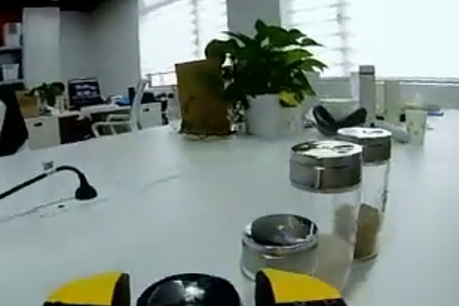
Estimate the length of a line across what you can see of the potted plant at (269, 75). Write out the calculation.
Physical size: about 30.9 cm
Opposite edges: (224, 96), (314, 56)
Apparent size = sqrt((314 - 224)^2 + (96 - 56)^2) = 98 px
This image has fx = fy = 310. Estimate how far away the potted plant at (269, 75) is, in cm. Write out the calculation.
Depth = focal length * physical size / apparent size = 310 * 30.9 / 98 = 97.7 cm
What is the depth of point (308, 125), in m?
1.022
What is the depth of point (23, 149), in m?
1.092
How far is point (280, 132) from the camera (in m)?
0.923
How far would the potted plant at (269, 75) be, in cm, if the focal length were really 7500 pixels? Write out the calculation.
Depth = focal length * physical size / apparent size = 7500 * 30.9 / 98 = 2364.8 cm
